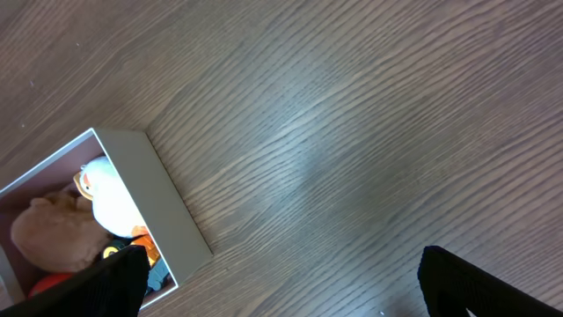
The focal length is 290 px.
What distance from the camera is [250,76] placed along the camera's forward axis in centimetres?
36.3

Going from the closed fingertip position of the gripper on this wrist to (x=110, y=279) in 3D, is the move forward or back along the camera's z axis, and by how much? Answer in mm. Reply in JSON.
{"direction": "back", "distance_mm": 18}

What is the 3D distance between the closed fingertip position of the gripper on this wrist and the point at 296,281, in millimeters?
291

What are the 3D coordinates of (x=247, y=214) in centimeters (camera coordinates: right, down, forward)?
(-4.0, 7.3, 36.7)

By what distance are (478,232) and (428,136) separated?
0.122 metres

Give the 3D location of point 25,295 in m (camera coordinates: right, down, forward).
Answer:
(-0.298, 0.162, 0.333)

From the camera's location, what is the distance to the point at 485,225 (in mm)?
321

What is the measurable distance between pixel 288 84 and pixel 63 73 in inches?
12.88

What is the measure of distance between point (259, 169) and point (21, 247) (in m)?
0.290

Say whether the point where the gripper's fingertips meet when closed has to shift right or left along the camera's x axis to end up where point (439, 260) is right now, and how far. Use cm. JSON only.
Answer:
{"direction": "right", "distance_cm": 4.7}

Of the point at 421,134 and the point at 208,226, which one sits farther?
the point at 208,226

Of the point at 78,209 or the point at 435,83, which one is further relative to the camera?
the point at 78,209

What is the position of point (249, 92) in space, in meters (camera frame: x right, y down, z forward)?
(-0.038, -0.082, 0.363)

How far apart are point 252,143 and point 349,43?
170 mm

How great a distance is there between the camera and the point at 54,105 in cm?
41.1

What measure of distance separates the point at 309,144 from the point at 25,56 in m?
0.437

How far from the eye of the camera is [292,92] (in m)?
0.354

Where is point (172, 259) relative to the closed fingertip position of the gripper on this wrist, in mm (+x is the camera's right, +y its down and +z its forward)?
(-114, 74, 210)

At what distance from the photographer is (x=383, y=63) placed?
336mm

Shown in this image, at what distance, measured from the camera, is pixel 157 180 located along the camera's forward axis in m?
0.357

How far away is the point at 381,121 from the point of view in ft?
1.107

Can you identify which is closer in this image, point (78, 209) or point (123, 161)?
point (123, 161)

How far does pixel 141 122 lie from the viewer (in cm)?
38.9

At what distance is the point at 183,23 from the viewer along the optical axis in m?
0.376

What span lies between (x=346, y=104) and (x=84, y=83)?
36.4 cm
